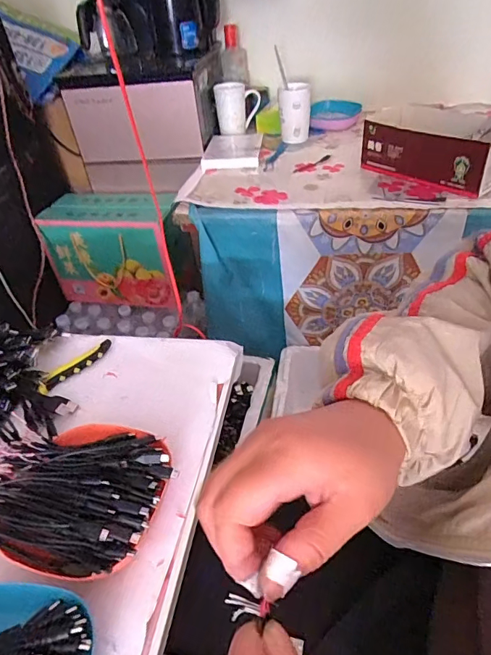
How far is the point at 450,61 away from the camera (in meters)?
1.200

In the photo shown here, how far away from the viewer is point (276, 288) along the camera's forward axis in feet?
2.976

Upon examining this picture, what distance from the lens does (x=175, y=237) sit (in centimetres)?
103.3

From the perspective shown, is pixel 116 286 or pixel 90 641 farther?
pixel 116 286

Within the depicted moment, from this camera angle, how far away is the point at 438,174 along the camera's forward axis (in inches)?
30.96

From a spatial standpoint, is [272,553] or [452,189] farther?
[452,189]

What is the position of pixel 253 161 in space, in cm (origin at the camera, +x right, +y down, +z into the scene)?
(1.8, -36.0, 96.4)

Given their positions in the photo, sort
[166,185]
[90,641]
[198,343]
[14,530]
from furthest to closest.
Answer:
[166,185], [198,343], [14,530], [90,641]

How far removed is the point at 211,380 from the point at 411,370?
11.57 inches

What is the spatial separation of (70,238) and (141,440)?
75.2cm

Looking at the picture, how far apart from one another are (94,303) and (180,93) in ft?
1.759

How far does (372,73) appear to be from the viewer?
1.280m

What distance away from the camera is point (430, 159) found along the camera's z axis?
77.8 centimetres

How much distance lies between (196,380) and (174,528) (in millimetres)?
174

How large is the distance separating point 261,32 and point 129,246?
24.62 inches

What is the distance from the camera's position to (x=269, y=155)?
100.3 centimetres

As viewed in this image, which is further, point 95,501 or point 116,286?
point 116,286

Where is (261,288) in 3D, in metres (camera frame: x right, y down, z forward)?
(0.034, -0.080, 0.912)

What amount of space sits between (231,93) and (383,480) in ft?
3.467

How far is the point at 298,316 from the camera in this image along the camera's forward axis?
3.084 feet

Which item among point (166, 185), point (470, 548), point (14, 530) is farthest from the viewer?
point (166, 185)

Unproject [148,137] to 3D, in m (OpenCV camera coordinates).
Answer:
(-0.219, -0.430, 1.003)

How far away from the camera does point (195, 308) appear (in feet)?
3.803
